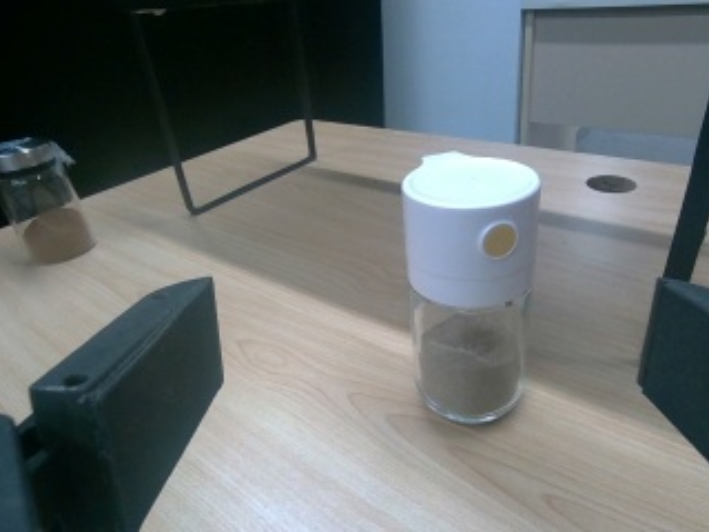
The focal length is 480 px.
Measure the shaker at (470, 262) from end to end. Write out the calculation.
True size ≈ 14.6 cm
Edges: (470, 156), (470, 424)
Size in the image = 424 − 156 = 268 px
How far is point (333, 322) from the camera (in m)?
0.361
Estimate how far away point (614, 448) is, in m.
0.249
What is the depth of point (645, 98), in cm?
152.0
